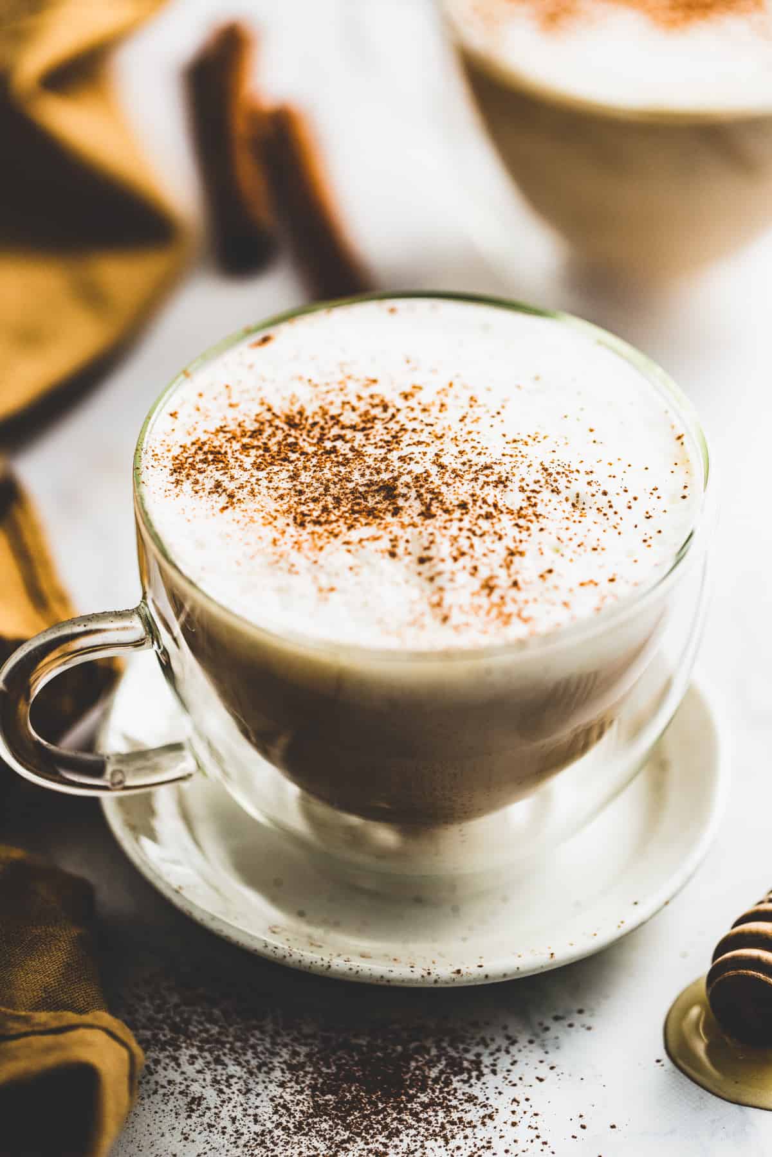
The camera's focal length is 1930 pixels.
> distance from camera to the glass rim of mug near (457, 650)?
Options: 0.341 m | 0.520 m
0.341 m
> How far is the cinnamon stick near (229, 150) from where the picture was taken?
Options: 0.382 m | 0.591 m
0.591 m
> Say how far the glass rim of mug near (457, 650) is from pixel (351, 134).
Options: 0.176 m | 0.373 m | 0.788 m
0.373 m
